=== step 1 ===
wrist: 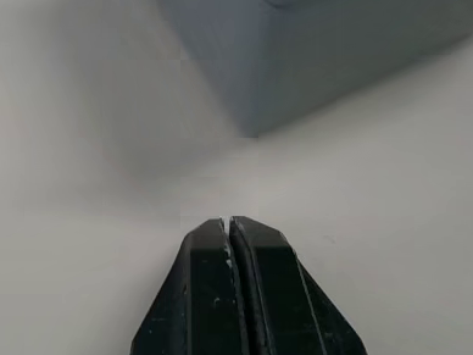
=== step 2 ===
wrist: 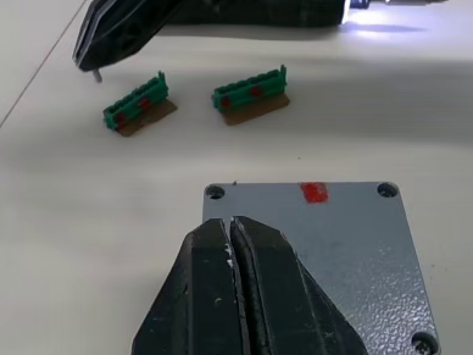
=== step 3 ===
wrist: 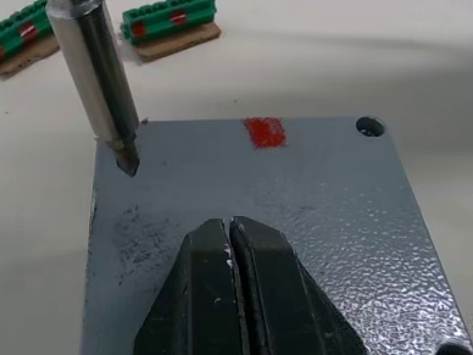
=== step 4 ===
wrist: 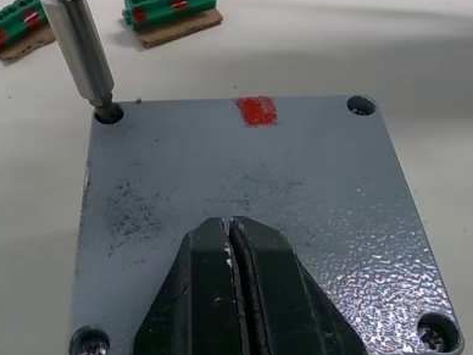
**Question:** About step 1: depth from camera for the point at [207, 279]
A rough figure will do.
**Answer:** about 3 inches

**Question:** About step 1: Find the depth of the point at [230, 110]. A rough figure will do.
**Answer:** about 5 inches

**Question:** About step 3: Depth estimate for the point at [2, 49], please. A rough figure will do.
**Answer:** about 8 inches

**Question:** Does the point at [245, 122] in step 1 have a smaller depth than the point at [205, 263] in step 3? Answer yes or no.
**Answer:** no

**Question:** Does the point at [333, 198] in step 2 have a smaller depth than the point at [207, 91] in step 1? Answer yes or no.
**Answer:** no

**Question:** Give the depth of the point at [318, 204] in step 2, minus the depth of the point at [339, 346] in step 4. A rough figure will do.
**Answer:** 4 inches

